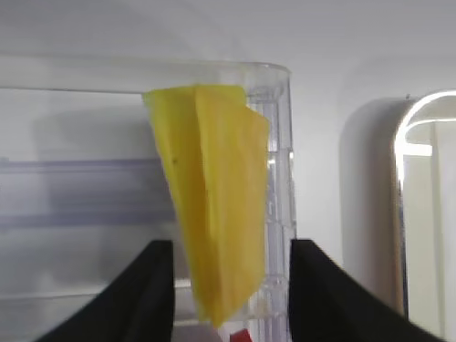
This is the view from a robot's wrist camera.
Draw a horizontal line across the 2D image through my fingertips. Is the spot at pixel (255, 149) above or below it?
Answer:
Above.
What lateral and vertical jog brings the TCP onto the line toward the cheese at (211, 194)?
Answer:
0.007 m left, 0.003 m up.
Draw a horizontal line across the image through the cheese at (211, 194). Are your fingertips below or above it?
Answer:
Below.
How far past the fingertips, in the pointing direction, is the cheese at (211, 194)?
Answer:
0.043 m.
